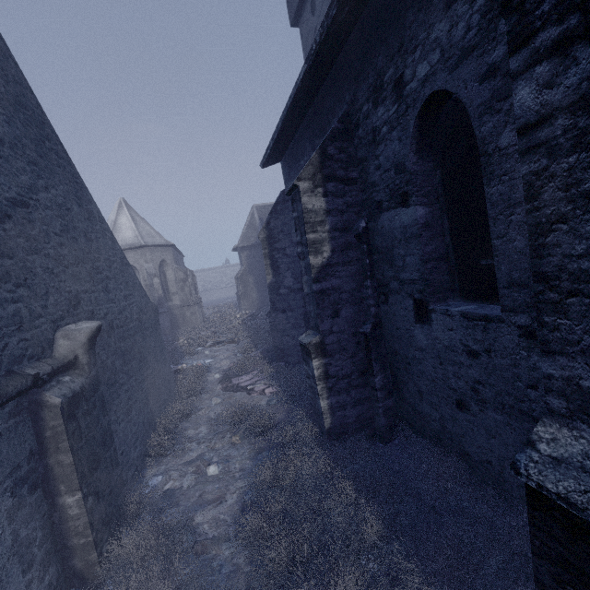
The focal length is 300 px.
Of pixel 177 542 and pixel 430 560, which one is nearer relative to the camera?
pixel 430 560

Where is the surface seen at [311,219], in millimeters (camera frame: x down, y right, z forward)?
(-1333, 286, 5234)

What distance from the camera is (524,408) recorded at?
3172 millimetres

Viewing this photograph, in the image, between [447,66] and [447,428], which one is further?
[447,428]

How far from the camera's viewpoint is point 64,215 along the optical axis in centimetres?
510

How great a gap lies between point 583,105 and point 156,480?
7.32m

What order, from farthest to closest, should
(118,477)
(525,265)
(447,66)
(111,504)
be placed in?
(118,477)
(111,504)
(447,66)
(525,265)

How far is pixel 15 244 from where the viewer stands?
12.3 feet

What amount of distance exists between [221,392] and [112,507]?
5600 millimetres

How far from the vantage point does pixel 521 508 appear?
3361 millimetres

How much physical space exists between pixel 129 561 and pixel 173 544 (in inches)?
20.8

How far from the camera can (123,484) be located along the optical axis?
15.7 feet

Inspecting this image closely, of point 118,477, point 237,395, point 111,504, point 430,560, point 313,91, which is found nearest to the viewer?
point 430,560

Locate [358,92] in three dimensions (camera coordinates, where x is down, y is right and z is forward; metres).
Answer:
(-3.41, 1.06, 4.97)

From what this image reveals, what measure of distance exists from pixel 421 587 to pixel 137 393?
6.26 m

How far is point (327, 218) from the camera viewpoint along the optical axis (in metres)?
5.32

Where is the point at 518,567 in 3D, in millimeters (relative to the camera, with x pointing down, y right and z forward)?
(2512, 2062, 2721)

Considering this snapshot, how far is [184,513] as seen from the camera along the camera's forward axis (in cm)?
439

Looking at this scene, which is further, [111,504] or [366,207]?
[366,207]

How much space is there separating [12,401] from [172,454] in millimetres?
4104

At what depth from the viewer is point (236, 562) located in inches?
146

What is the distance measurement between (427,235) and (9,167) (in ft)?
18.9

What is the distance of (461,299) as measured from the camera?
13.8 ft
